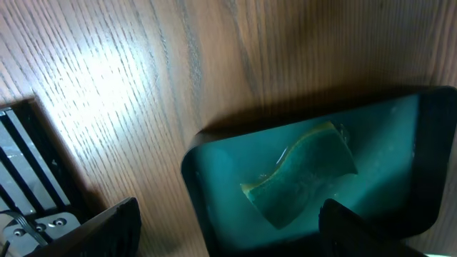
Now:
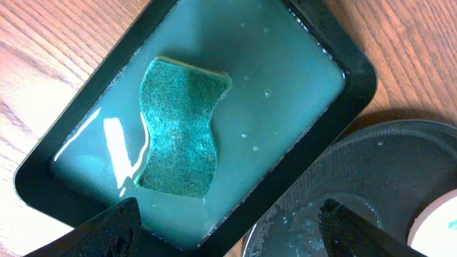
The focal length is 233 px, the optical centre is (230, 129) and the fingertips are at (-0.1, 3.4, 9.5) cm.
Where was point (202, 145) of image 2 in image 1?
[307, 196]
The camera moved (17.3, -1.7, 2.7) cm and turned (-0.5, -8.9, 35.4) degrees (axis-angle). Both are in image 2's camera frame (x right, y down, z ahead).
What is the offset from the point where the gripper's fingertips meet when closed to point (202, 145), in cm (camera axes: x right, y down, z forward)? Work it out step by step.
Match in image 1: (307, 196)
Lens distortion: small
Corrected for the turn = (307, 196) rotated by (0.5, 8.9, -35.4) degrees = (374, 126)
Disparity in x = 374 - 202 = 172 px
Pixels from centre = 374 - 230 = 144 px
Depth = (focal length * move right - pixels from centre * move ahead) / disparity = (233 * 17.3 - 144 * 2.7) / 172 = (4030.9 - 388.8) / 172 = 3642.1 / 172 = 21.2 cm
Right of the camera = (x - centre x) * depth / focal length = (202 - 230) * 21.2 / 233 = -2.5 cm
Down from the camera = (y - centre y) * depth / focal length = (145 - 129) * 21.2 / 233 = 1.5 cm
From the fingertips = (right, down, depth) - fingertips = (-2.5, 1.5, 21.2) - (-0.1, 3.4, 9.5) = (-2.4, -1.9, 11.7) cm
Between the fingers? no
